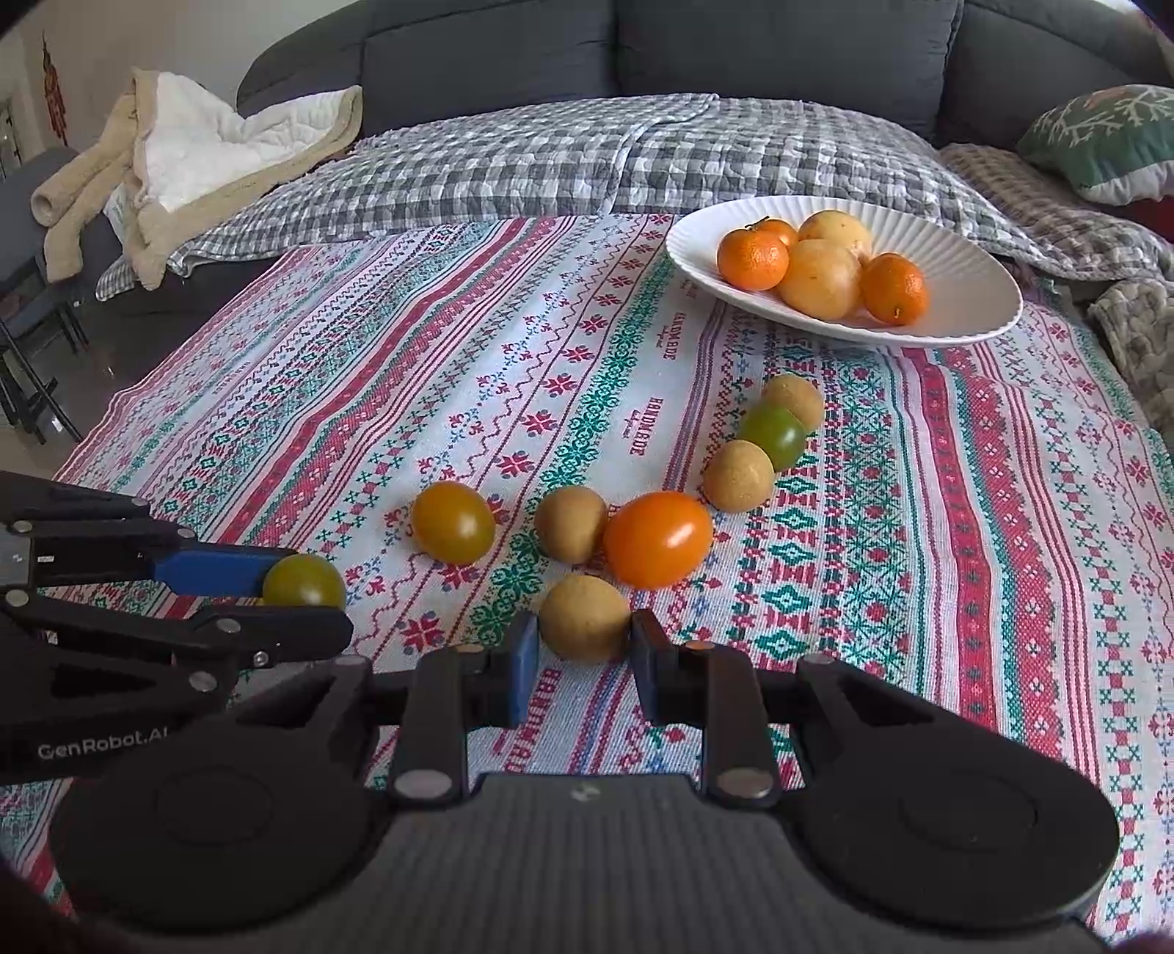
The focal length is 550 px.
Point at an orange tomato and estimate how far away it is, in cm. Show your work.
Position in the image: (658, 538)
Opposite edges: (607, 559), (711, 520)
Size in the image = √((711 − 607)² + (559 − 520)²) = 111 px
Real size ≈ 3.5 cm
Distance from the camera = focal length × real size / size in the image = 550 × 3.5 / 111 = 17.3 cm
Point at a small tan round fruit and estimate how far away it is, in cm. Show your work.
Position in the image: (585, 614)
Opposite edges: (578, 660), (590, 576)
Size in the image = √((590 − 578)² + (660 − 576)²) = 85 px
Real size ≈ 2.3 cm
Distance from the camera = focal length × real size / size in the image = 550 × 2.3 / 85 = 14.9 cm
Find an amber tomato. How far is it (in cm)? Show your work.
Position in the image: (450, 514)
Opposite edges: (410, 515), (494, 530)
Size in the image = √((494 − 410)² + (530 − 515)²) = 85 px
Real size ≈ 3.1 cm
Distance from the camera = focal length × real size / size in the image = 550 × 3.1 / 85 = 20.1 cm
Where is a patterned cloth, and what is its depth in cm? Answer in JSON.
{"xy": [972, 534], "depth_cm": 16.6}
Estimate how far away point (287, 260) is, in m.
0.52
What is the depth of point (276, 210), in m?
0.58
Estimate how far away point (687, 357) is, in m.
0.27
